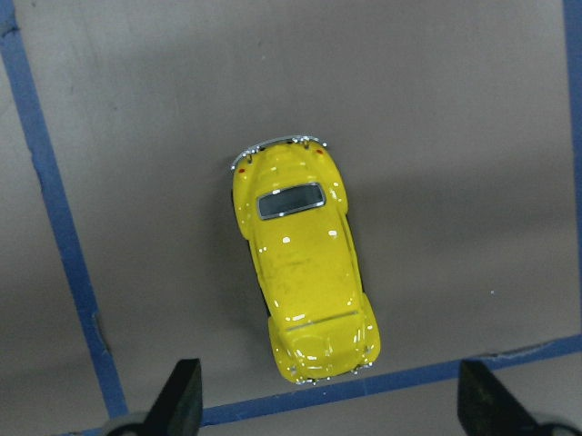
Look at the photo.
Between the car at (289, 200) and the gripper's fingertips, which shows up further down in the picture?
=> the gripper's fingertips
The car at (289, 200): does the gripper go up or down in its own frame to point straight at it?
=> up
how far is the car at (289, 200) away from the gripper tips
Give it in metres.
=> 0.07 meters
